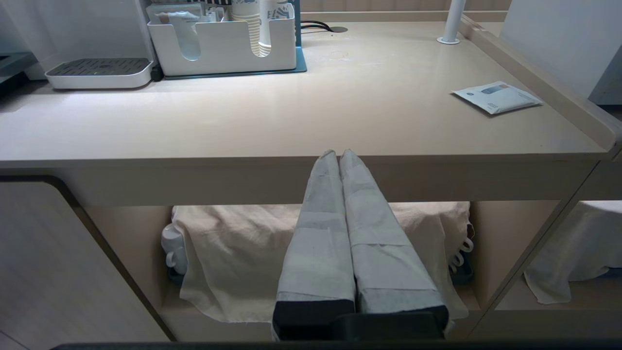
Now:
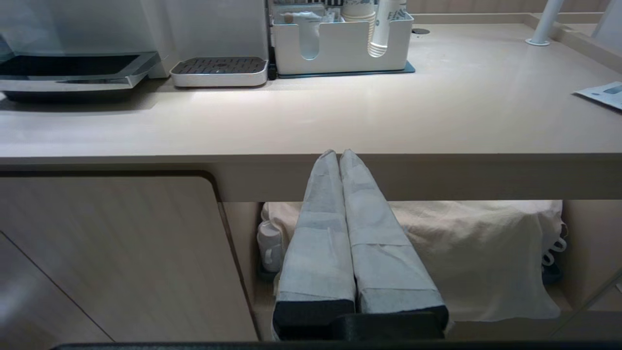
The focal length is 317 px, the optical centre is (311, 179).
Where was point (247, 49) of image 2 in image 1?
[134, 50]
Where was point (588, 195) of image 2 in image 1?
[449, 197]
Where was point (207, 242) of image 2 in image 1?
[78, 247]
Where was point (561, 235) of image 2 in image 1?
[468, 235]
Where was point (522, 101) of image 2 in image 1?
[396, 101]
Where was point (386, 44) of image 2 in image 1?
[270, 44]
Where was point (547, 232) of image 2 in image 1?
[450, 232]
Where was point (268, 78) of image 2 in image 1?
[152, 79]
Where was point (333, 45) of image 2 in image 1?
[214, 46]
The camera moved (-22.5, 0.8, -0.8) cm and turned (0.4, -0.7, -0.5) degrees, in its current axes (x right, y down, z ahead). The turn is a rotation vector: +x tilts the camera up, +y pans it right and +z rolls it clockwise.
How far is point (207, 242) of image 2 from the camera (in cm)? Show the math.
Same point in image 1: (78, 247)
Lens distortion: small
Without the rotation = (78, 247) rotated by (-0.4, 0.7, 0.5) degrees = (83, 247)
Shift in x = 83 - 207 = -124 px
Pixels from centre = 83 - 311 = -228 px
Depth = (focal length * move right - pixels from centre * move ahead) / shift = (317 * (-22.5) - (-228) * (-0.8)) / (-124) = (-7132.5 - 182.4) / (-124) = -7314.9 / (-124) = 59.0 cm
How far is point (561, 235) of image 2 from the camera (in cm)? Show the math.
Same point in image 1: (468, 235)
Lens distortion: small
Without the rotation = (468, 235) rotated by (-0.4, 0.7, 0.5) degrees = (473, 239)
Shift in x = 473 - 561 = -88 px
Pixels from centre = 473 - 311 = 162 px
Depth = (focal length * move right - pixels from centre * move ahead) / shift = (317 * (-22.5) - 162 * (-0.8)) / (-88) = (-7132.5 - (-129.6)) / (-88) = -7002.9 / (-88) = 79.6 cm
